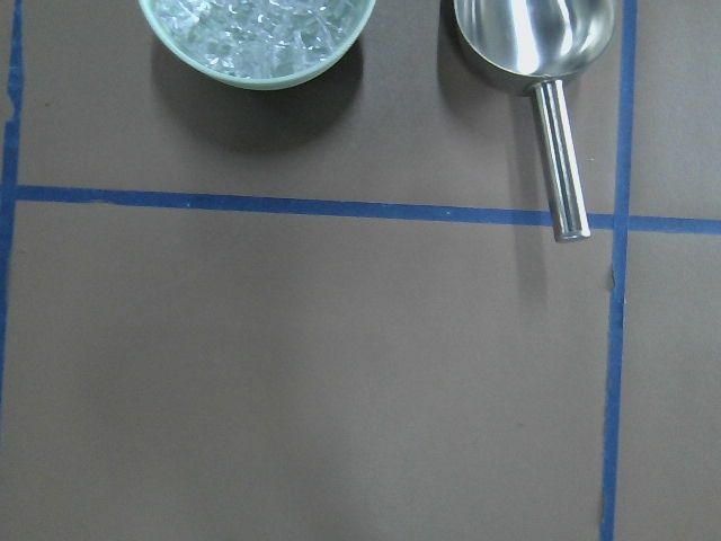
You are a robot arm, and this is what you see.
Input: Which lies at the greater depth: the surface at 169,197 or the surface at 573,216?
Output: The surface at 169,197
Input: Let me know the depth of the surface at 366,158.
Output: 34.2 centimetres
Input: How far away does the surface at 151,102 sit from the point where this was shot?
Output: 33.5 centimetres
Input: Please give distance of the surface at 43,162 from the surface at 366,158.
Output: 20.7 centimetres
